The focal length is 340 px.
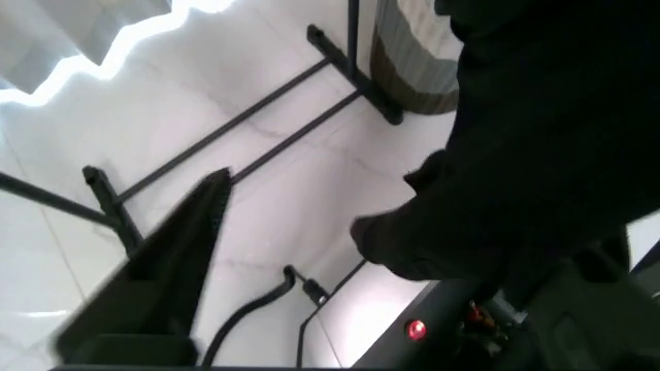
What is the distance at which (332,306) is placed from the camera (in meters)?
0.507

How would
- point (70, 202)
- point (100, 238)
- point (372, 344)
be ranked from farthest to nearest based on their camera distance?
point (100, 238) → point (70, 202) → point (372, 344)

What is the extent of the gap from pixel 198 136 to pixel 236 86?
0.181 meters

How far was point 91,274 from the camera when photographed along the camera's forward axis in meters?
0.758

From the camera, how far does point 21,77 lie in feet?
2.744

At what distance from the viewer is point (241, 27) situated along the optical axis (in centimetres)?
98.9

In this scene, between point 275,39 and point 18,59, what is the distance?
642 mm

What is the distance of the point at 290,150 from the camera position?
0.866 metres

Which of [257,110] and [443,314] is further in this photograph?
[257,110]

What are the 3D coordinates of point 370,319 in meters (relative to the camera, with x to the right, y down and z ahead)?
(0.067, 0.196, 0.498)

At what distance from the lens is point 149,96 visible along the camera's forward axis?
914 mm

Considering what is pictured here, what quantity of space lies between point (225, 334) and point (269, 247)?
0.677ft

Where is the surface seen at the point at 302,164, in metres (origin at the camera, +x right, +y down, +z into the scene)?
(-0.060, -0.063, 0.855)

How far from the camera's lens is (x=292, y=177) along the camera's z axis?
33.15 inches

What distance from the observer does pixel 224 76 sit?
0.939 meters

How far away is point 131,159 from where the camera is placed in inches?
33.75

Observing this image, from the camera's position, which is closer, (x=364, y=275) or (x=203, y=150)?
(x=364, y=275)

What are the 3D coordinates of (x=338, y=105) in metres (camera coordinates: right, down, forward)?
(0.034, -0.229, 0.912)

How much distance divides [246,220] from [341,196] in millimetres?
238

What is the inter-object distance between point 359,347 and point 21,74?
103.1cm

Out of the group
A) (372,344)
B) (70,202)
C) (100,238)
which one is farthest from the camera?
(100,238)

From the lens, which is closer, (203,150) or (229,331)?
(229,331)

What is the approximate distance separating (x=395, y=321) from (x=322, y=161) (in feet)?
1.531
